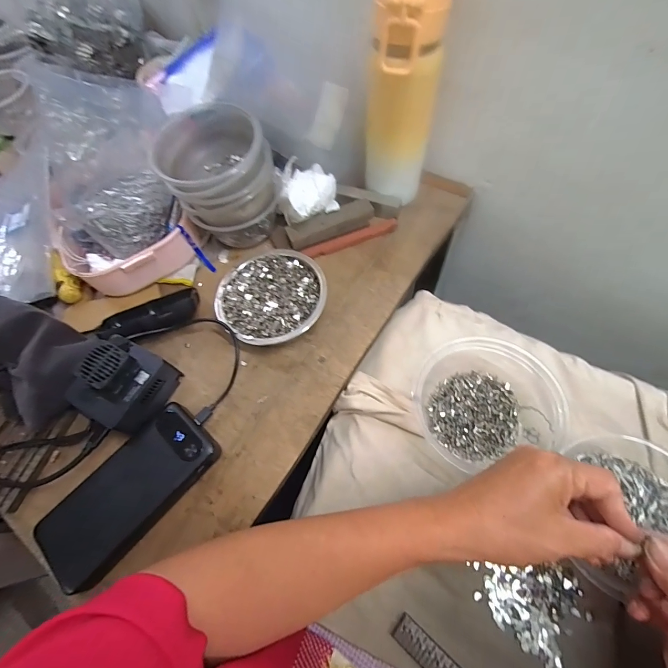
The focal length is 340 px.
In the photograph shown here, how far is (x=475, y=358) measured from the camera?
399 mm

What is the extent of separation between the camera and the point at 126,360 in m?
0.33

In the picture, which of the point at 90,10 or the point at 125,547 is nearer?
the point at 125,547

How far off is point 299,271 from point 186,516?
0.28 meters

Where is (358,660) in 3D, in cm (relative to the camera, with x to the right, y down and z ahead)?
(2.0, 26.7, 28.2)

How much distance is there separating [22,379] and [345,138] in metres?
0.43

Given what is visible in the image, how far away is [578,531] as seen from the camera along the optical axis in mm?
213

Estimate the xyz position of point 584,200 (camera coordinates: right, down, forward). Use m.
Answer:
(0.307, -0.163, 0.423)

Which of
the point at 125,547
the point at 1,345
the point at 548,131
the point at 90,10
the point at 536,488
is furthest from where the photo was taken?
the point at 90,10

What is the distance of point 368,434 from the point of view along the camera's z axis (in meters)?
0.36

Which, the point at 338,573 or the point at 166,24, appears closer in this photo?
the point at 338,573

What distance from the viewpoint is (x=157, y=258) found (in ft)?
1.33

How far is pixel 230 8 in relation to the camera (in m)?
0.38

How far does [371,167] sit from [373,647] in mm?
492

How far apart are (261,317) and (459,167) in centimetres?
32.7

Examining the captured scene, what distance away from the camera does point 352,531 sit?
0.23 meters

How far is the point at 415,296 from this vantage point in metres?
0.45

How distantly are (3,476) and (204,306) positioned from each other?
0.26m

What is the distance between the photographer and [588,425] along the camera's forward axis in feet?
1.16

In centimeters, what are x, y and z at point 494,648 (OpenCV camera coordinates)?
(12.8, 25.1, 27.5)

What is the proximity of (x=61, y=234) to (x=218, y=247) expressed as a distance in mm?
182

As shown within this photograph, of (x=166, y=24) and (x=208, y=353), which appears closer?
(x=208, y=353)

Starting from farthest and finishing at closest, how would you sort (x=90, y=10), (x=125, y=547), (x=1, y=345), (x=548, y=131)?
(x=90, y=10)
(x=548, y=131)
(x=1, y=345)
(x=125, y=547)
